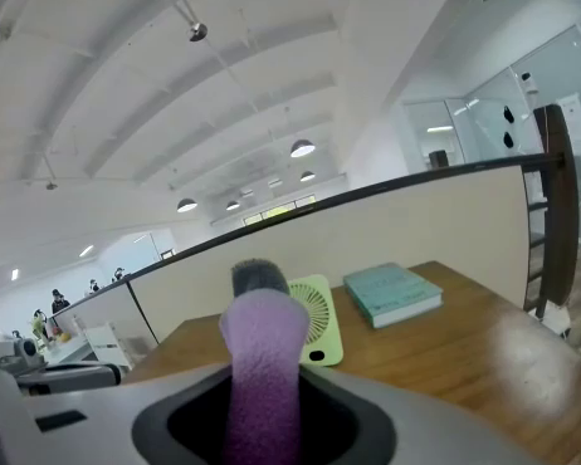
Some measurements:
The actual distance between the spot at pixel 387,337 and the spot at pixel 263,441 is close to 34 cm.
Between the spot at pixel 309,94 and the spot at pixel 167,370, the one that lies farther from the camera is the spot at pixel 309,94.
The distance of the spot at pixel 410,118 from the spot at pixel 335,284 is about 360 cm.
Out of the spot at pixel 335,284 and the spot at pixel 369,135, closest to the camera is the spot at pixel 335,284.
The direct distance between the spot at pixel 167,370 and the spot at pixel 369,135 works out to 439 cm.
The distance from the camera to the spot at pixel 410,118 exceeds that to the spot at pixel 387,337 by 253 cm.
